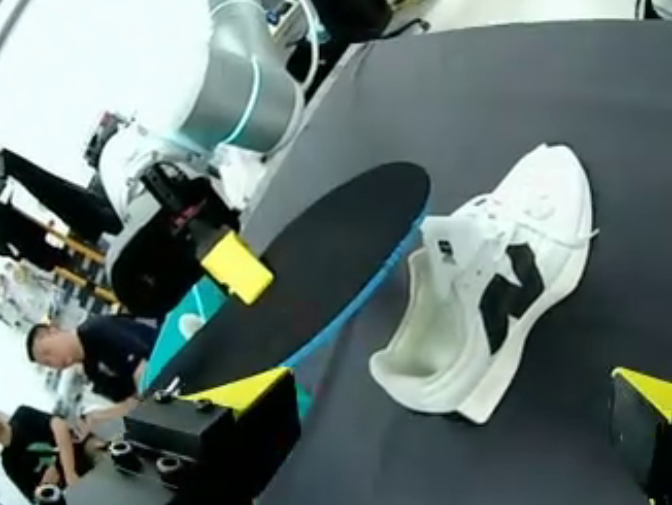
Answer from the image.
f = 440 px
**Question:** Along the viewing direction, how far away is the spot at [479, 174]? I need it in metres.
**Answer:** 0.519 m

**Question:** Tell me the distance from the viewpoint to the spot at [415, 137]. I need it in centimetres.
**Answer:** 67.0 cm

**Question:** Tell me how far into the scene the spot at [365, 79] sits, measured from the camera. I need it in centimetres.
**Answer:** 92.7 cm

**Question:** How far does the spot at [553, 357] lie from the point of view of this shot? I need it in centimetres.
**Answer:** 35.0 cm

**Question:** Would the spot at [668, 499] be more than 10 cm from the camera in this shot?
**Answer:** no

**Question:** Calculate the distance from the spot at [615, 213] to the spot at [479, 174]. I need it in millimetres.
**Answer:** 201 mm

